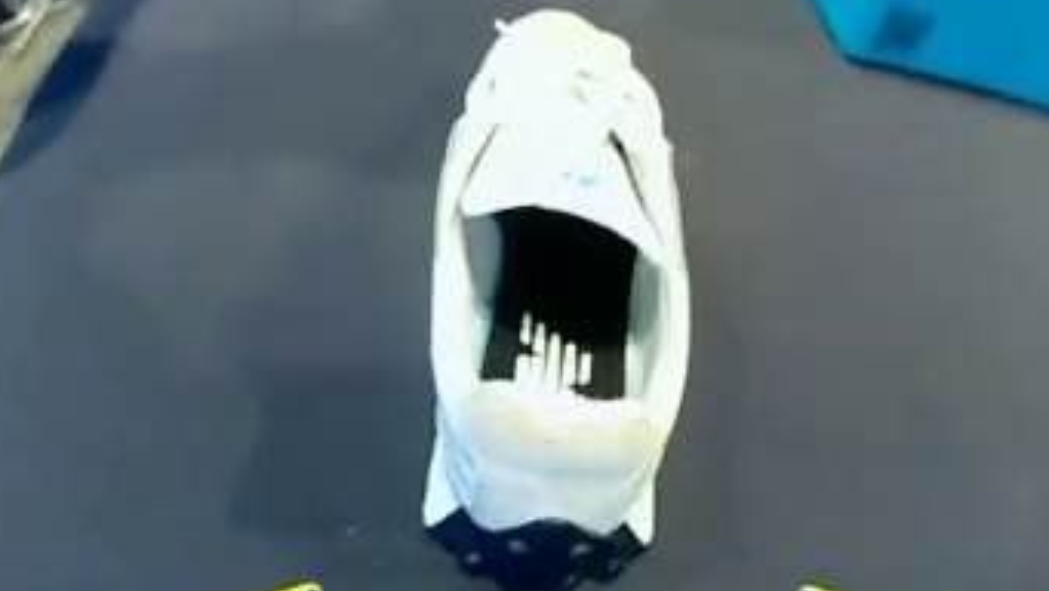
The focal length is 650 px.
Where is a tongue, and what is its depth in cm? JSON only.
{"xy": [530, 167], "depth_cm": 20.9}
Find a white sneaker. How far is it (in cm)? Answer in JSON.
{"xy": [558, 250], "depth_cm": 27.0}
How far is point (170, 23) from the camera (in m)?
0.389
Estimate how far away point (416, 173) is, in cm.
33.9
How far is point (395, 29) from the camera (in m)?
0.393
